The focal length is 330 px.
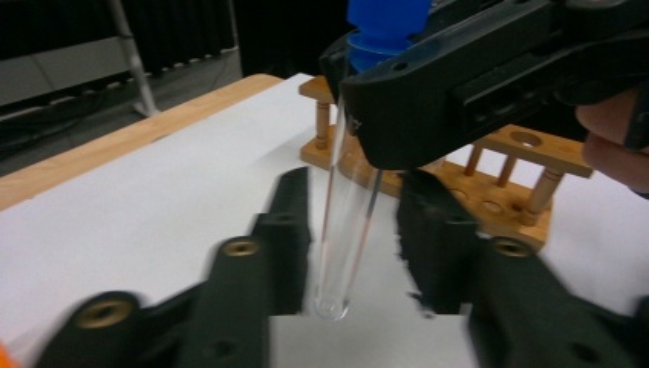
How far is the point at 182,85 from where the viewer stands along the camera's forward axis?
76.95 inches

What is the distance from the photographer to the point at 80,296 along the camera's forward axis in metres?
0.230

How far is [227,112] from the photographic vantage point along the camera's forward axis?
0.446m

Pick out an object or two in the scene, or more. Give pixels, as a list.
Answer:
- clear test tube (345, 230)

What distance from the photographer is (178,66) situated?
2.138 meters

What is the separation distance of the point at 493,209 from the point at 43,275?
36.3cm

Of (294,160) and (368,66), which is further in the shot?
(294,160)

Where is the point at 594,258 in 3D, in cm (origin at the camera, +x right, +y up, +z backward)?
(22.5, -6.1, -27.2)

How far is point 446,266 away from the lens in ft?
0.230

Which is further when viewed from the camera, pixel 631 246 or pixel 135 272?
pixel 631 246

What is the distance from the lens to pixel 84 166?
1.251ft

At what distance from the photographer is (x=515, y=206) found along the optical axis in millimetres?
295

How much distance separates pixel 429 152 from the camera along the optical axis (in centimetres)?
7.2

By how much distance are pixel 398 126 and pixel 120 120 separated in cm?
191.7

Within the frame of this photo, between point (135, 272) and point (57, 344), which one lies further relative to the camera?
point (135, 272)

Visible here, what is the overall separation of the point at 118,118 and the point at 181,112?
1.460 metres

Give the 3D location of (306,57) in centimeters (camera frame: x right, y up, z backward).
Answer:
(-6.4, 49.0, -128.3)

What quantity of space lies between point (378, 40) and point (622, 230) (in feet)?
1.160
